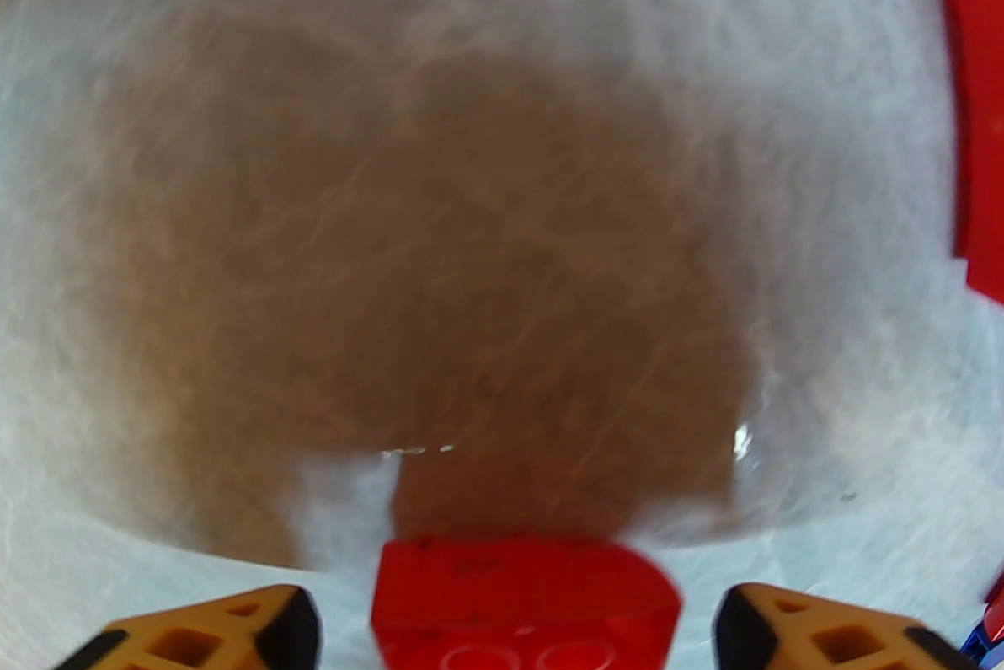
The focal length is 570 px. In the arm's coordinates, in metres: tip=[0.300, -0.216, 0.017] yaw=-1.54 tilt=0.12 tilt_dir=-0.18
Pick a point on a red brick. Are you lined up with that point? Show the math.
Red brick: pixel (522, 612)
Where the gripper would land: (473, 590)
Error right in the picture ≈ 0.007 m
Error up in the picture ≈ 0.008 m (measured in the arm's xy plane; from this camera angle, the point appears below the landing spot)
Picture right, in the arm's axes = (cos(yaw), sin(yaw)) = (cos(-1.54), sin(-1.54)) = (0.031, -1.000)
Picture up, in the arm's axes = (-sin(yaw), cos(yaw)) = (1.000, 0.031)
Move = error right · picture right + error up · picture up = 0.007 · (0.031, -1.000) + 0.008 · (1.000, 0.031) = (0.008, -0.007) m
Target = tip + move = (0.300, -0.216) + (0.008, -0.007) = (0.308, -0.223) m
Length of the move = √(0.008² + (-0.007)²) = 0.011 m
Lined up (within 0.02 m)? 0.011 < 0.02, so yes
